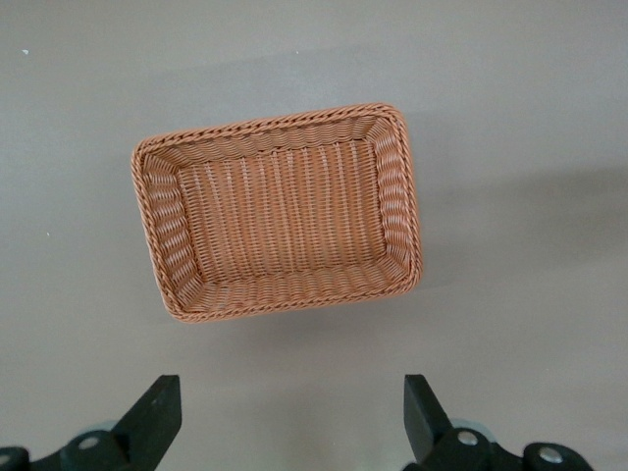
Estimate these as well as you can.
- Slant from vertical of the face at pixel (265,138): 26 degrees
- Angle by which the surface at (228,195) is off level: 0 degrees
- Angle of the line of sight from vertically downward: 10 degrees
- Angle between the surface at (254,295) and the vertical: 24 degrees
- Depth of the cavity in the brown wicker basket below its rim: 6.0 centimetres
